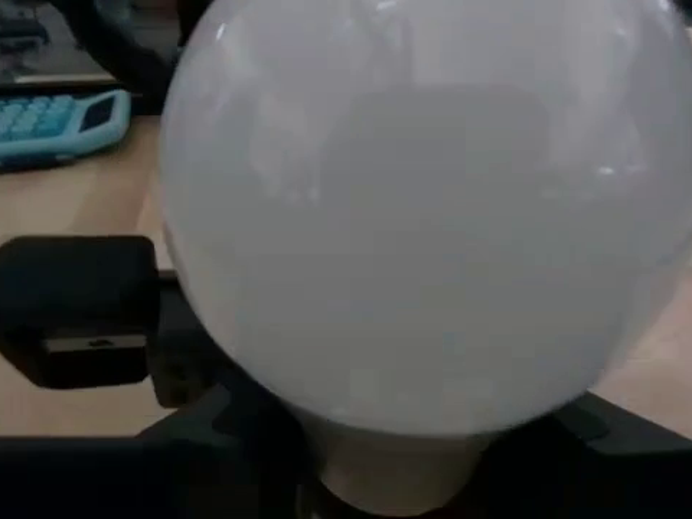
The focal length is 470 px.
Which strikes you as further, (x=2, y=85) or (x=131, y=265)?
(x=2, y=85)

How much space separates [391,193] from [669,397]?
0.22 meters

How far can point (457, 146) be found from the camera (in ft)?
0.15

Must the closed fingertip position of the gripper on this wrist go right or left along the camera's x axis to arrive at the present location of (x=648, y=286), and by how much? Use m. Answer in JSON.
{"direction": "right", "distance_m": 0.025}

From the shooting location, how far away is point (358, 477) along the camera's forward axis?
0.236ft

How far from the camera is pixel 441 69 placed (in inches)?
1.80

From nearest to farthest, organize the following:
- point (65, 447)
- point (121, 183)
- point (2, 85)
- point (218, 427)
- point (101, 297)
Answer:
point (65, 447), point (218, 427), point (101, 297), point (121, 183), point (2, 85)

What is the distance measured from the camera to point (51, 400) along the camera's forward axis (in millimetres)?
194

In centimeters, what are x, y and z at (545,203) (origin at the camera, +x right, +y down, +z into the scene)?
(2.0, -0.5, 4.7)

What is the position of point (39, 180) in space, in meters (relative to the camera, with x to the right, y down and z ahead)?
(-0.239, -0.061, 0.357)

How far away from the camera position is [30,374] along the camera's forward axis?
12.1 cm

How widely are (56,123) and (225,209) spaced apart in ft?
1.38

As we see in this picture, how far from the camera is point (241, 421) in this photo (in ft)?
0.20

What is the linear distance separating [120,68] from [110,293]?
43.9 cm

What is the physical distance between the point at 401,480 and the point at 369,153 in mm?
50

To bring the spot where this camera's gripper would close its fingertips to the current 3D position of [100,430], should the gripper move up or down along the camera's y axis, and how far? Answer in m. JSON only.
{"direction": "down", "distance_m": 0.049}

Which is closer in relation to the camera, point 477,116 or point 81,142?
point 477,116

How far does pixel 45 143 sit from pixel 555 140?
16.68 inches

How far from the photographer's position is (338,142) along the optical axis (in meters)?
0.05

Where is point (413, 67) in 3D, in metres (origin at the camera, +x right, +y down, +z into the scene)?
(0.006, -0.019, 0.046)

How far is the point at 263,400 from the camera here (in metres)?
0.07

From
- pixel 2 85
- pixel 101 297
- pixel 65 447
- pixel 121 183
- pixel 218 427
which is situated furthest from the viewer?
pixel 2 85

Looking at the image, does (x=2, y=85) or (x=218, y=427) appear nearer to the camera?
(x=218, y=427)

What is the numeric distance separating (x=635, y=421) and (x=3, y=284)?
0.13m

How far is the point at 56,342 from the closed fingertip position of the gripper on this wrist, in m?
0.08

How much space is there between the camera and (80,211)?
322 mm

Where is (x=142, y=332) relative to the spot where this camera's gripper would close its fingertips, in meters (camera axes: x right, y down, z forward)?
(-0.058, -0.001, 0.006)
